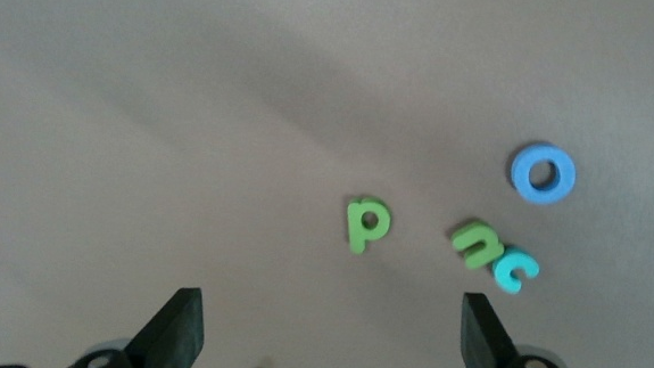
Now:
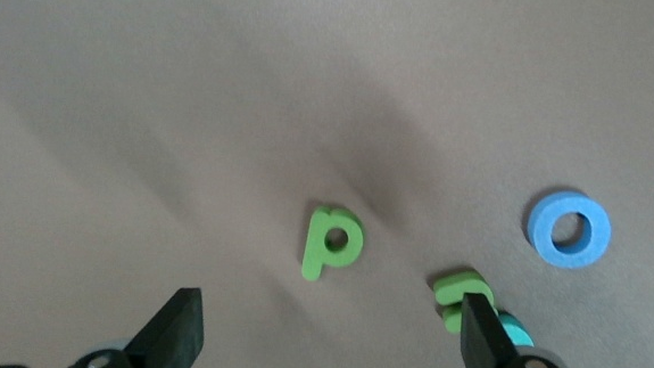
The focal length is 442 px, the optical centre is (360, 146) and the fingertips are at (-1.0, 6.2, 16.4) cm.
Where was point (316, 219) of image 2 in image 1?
[351, 208]
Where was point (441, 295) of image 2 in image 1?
[457, 243]
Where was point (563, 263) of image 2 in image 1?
[543, 199]
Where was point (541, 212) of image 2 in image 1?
[517, 165]
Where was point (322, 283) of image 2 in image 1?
[367, 254]
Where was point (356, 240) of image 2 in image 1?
[385, 217]
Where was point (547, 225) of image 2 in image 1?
[524, 173]
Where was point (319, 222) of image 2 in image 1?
[354, 211]
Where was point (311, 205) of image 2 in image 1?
[345, 199]
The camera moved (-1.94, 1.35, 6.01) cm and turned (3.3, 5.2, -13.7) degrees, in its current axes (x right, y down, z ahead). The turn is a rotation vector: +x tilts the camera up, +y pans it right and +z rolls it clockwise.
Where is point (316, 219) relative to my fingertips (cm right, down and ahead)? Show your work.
Same point in image 1: (351, 208)
Lens distortion: small
Without the rotation = (351, 208) rotated by (-3.3, -5.2, 13.7) degrees = (293, 226)
Disparity in x = 293 − 316 = -23 px
Pixels from centre = 293 − 360 = -67 px
Depth = (focal length × move right − pixels from centre × move ahead) ÷ disparity = (442 × (-1.94) − (-67) × 6.01) ÷ (-23) = (-857.48 − (-402.67)) ÷ (-23) = -454.81 ÷ (-23) = 19.8 cm
Right of the camera = (x − centre x) × depth ÷ focal length = (316 − 360) × 19.8 ÷ 442 = -2.0 cm
Down from the camera = (y − centre y) × depth ÷ focal length = (219 − 146) × 19.8 ÷ 442 = 3.3 cm
Offset = (right, down, depth) − fingertips = (-2.0, 3.3, 19.8) − (-1.0, 6.2, 16.4) = (-1.0, -2.9, 3.4) cm
Between the fingers? no
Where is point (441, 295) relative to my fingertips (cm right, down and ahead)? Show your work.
Same point in image 1: (457, 243)
Lens distortion: small
Without the rotation = (457, 243) rotated by (-3.3, -5.2, 13.7) degrees = (389, 284)
Disparity in x = 389 − 441 = -52 px
Pixels from centre = 389 − 360 = 29 px
Depth = (focal length × move right − pixels from centre × move ahead) ÷ disparity = (442 × (-1.94) − 29 × 6.01) ÷ (-52) = (-857.48 − 174.29) ÷ (-52) = -1031.77 ÷ (-52) = 19.8 cm
Right of the camera = (x − centre x) × depth ÷ focal length = (441 − 360) × 19.8 ÷ 442 = 3.6 cm
Down from the camera = (y − centre y) × depth ÷ focal length = (295 − 146) × 19.8 ÷ 442 = 6.7 cm
Offset = (right, down, depth) − fingertips = (3.6, 6.7, 19.8) − (-1.0, 6.2, 16.4) = (4.6, 0.5, 3.4) cm
Between the fingers? no
